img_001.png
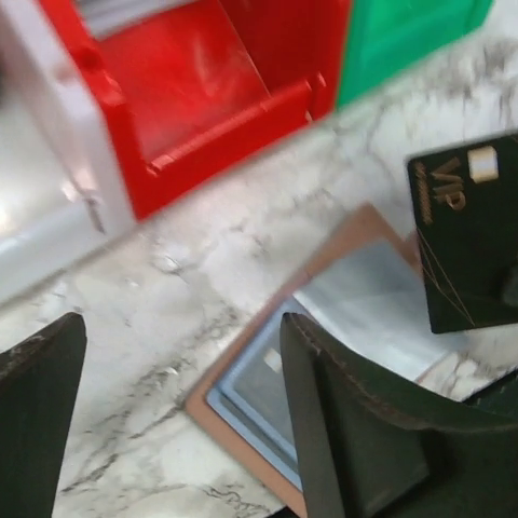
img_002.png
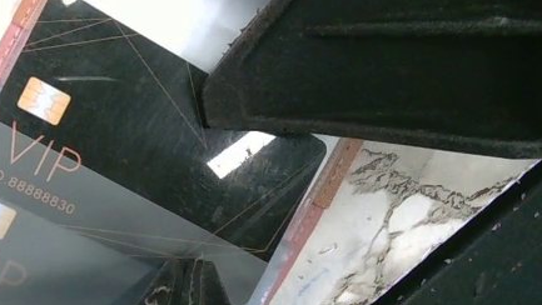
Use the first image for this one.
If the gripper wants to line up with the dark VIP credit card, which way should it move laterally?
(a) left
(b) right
(b)
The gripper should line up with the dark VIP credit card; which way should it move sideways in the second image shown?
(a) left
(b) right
(a)
